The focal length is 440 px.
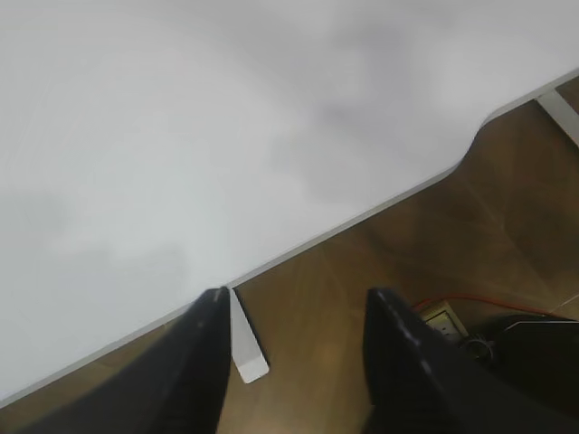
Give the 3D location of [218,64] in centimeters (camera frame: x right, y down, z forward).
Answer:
(-6.1, -11.9, 38.5)

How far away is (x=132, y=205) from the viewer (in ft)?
1.119

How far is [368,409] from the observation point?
830 mm

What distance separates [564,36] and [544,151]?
0.733 metres

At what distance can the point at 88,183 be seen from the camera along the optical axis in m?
0.351

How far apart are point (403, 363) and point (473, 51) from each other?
33.7 centimetres

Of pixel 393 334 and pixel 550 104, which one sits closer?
pixel 393 334

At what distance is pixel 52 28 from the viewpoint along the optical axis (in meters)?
0.417

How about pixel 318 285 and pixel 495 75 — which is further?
pixel 318 285

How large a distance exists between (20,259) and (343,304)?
677 millimetres

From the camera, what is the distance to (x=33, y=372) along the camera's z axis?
30.2 cm

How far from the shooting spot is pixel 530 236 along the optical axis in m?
0.951

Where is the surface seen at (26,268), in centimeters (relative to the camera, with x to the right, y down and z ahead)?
(-19.2, 4.9, 32.8)

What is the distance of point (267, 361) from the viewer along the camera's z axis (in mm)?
875

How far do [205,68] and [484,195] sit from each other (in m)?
0.792

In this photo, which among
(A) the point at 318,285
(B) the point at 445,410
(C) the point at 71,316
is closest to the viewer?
(B) the point at 445,410

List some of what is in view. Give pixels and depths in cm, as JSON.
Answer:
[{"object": "power strip", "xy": [442, 316], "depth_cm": 90.3}]

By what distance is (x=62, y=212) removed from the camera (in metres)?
0.343
